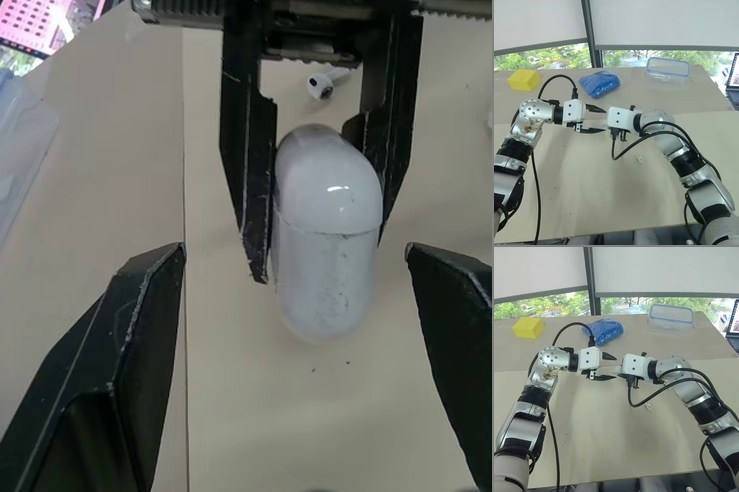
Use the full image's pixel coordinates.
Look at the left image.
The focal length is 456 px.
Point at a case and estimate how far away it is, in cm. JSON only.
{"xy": [322, 242], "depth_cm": 9.9}
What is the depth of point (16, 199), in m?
0.44
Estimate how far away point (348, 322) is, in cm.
10.5
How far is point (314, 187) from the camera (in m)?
0.10
